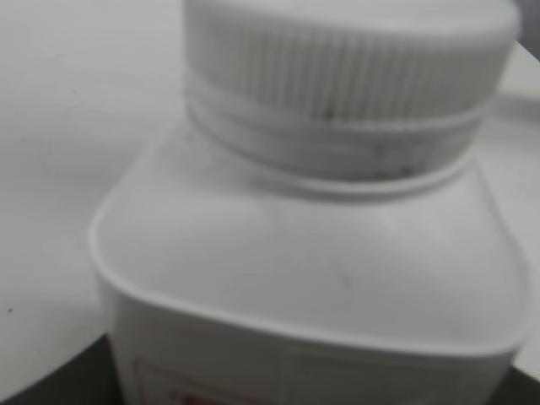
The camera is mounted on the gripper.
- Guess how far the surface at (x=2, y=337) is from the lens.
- The camera is 16.9 cm from the surface at (x=2, y=337).
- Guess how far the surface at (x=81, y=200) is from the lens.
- The camera is 22.3 cm from the surface at (x=81, y=200).
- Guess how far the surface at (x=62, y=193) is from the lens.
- The camera is 22.4 cm from the surface at (x=62, y=193).
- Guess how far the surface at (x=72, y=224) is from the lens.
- The camera is 21.3 cm from the surface at (x=72, y=224).
